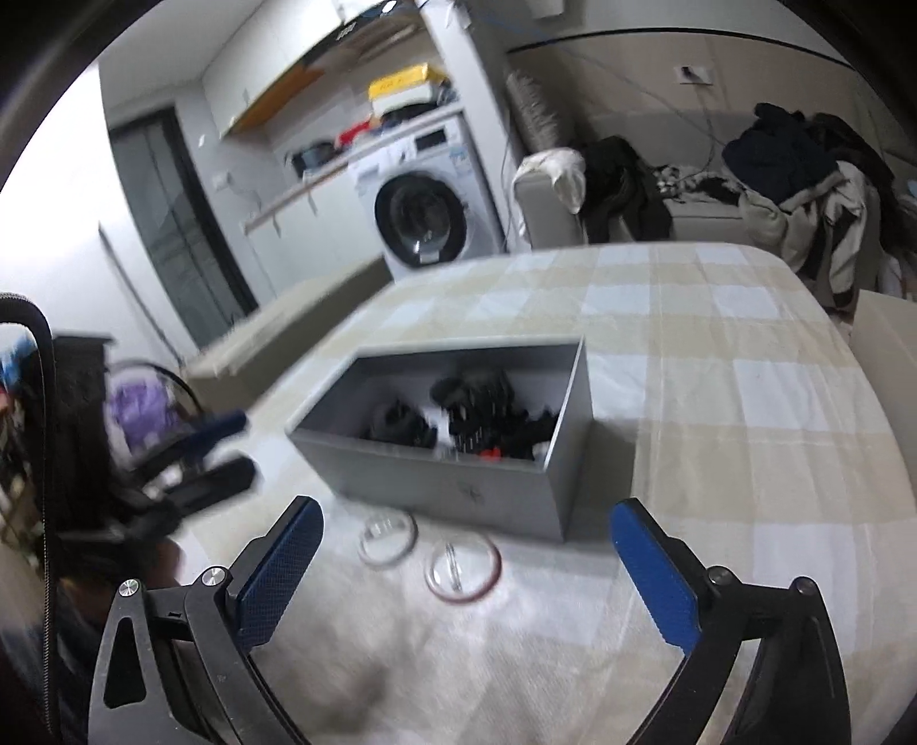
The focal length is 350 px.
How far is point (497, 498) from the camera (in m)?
0.163
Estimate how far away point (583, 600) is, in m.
0.145
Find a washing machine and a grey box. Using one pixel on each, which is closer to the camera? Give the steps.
Washing machine: at (422, 187), depth ≈ 126.1 cm
Grey box: at (523, 497), depth ≈ 15.5 cm
Depths: 15.5 < 126.1
Answer: grey box
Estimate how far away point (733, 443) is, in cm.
17.6
